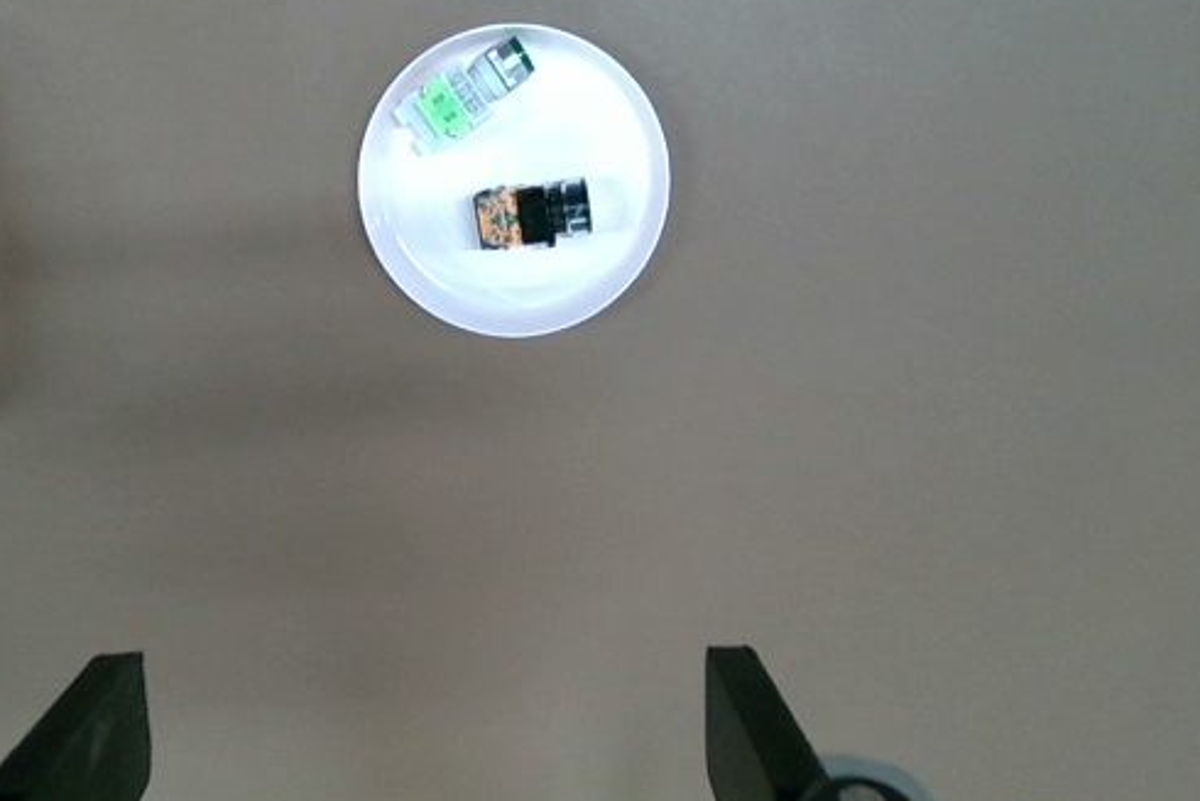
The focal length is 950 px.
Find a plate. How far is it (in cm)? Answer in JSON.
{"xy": [544, 282], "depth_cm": 58.9}
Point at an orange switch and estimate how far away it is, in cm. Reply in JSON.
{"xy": [530, 216], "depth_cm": 55.6}
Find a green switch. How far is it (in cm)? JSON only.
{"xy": [464, 94], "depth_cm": 54.0}
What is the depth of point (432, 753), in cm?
67.0
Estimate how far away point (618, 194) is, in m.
0.573
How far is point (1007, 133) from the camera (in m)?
0.560
